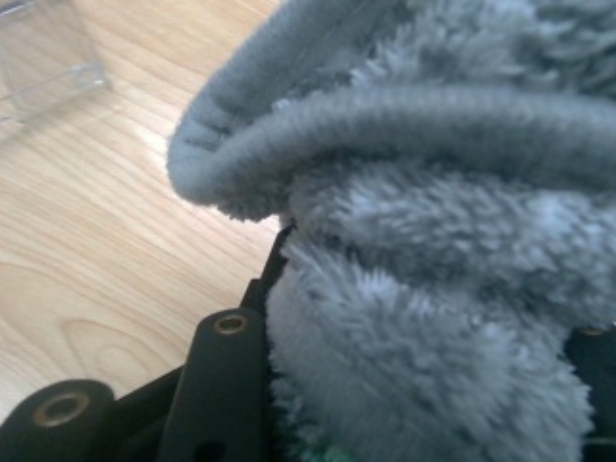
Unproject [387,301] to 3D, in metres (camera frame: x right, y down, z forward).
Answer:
(0.012, 0.011, 0.062)

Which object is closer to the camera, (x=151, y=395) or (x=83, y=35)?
(x=151, y=395)

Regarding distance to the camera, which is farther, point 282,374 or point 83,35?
point 83,35

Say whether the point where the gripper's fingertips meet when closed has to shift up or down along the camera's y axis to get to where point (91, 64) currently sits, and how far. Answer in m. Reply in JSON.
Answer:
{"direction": "up", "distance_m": 0.094}

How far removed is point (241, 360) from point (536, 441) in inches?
1.79

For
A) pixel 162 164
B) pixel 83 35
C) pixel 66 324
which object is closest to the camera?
pixel 66 324

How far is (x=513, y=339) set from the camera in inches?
2.25

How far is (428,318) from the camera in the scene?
5.9cm

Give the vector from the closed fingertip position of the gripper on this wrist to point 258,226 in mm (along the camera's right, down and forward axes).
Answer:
(-40, -9, 77)

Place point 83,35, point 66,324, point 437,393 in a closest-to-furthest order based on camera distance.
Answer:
point 437,393 → point 66,324 → point 83,35

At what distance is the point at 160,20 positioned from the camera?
23.6cm

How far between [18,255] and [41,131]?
0.208 ft

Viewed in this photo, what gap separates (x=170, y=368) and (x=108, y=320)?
0.112ft

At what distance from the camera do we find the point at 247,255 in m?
0.18

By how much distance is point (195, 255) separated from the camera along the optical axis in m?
0.19

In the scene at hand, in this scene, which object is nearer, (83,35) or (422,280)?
(422,280)

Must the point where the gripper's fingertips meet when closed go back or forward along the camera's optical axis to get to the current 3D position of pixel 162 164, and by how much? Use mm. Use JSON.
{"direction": "forward", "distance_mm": 92}

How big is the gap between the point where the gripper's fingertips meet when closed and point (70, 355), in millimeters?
138

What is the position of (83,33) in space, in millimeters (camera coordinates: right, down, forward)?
(-121, -107, 237)

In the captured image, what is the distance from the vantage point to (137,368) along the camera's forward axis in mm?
171

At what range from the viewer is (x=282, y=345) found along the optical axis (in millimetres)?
73

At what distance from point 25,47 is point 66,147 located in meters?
0.07

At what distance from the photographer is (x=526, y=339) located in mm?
58

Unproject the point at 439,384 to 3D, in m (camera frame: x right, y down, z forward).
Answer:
(0.019, 0.021, 0.057)

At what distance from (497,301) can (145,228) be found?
0.17 metres

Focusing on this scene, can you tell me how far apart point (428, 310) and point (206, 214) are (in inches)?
5.81

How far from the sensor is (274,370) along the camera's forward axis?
0.07 metres
